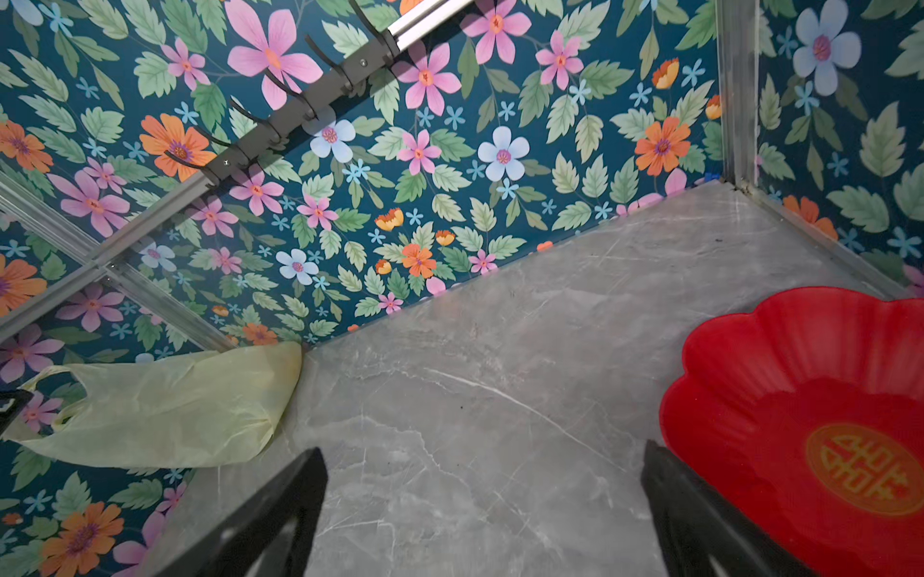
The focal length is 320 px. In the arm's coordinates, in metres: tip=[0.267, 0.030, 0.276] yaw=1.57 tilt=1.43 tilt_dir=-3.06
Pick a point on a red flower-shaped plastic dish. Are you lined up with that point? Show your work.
Red flower-shaped plastic dish: at (800, 350)
Going straight down, the gripper lands: below the picture
Offset right in the picture ≈ 0.198 m
Offset up in the picture ≈ 0.157 m
Picture right, in the arm's axes = (cos(yaw), sin(yaw)) = (cos(1.57), sin(1.57)) = (0.001, 1.000)
Picture up, in the arm's axes = (-sin(yaw), cos(yaw)) = (-1.000, 0.001)
Move = offset right × picture right + offset up × picture up = 0.198 × (0.001, 1.000) + 0.157 × (-1.000, 0.001) = (-0.157, 0.198) m
Goal = tip + move = (0.267, 0.030) + (-0.157, 0.198) = (0.110, 0.228) m
Distance to move = √((-0.157)² + 0.198²) = 0.253 m
Lined up (within 0.02 m)? 0.253 ≥ 0.02, so no
